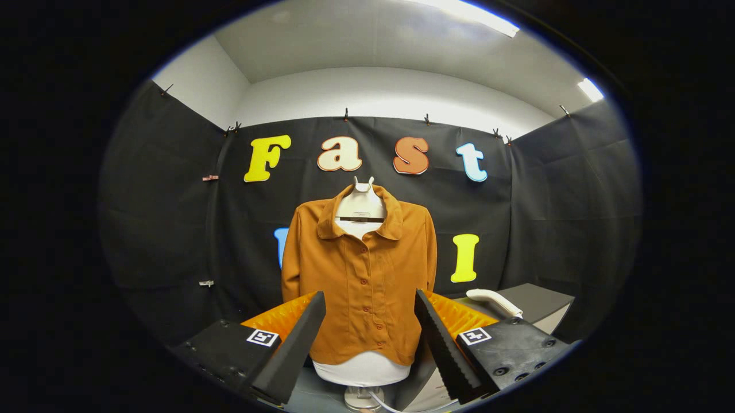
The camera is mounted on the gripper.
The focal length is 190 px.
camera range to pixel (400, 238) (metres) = 0.49
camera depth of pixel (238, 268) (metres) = 0.80
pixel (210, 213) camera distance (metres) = 0.78
